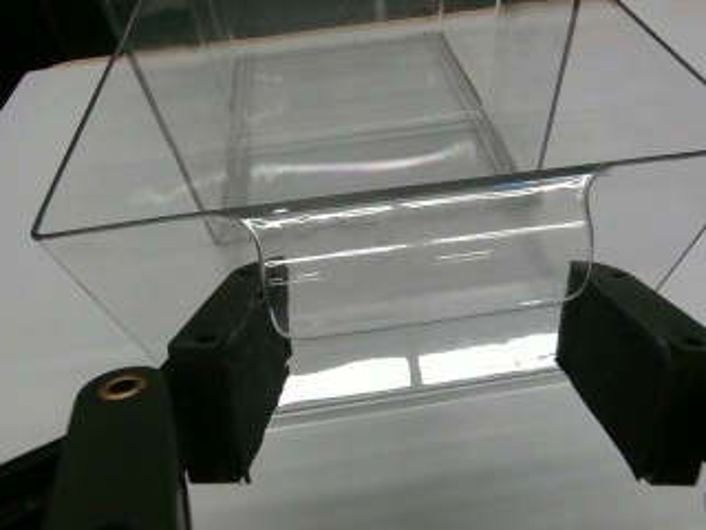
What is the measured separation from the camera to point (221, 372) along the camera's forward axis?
0.229 ft

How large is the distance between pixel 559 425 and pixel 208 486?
0.393 ft

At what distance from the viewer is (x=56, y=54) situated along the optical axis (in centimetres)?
109.8

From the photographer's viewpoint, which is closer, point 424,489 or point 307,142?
point 424,489

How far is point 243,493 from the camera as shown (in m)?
0.158

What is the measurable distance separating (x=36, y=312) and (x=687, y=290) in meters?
0.277

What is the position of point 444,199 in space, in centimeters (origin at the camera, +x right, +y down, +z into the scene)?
(1.4, -1.0, 7.5)

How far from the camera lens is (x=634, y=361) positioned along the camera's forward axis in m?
0.074

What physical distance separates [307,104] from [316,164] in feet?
0.192

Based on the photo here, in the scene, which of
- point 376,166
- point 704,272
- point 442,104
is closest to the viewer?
point 704,272

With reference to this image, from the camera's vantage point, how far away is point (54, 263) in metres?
0.235

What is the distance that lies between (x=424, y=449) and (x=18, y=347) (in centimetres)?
17.1

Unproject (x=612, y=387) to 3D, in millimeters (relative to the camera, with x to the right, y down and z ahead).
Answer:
(45, 21, 80)

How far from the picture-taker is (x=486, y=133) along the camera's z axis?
10.26 inches

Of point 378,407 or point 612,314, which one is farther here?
point 378,407

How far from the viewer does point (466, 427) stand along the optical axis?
6.42 inches

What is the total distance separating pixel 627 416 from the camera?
0.076m

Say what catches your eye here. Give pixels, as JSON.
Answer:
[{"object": "clear box", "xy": [409, 177]}]
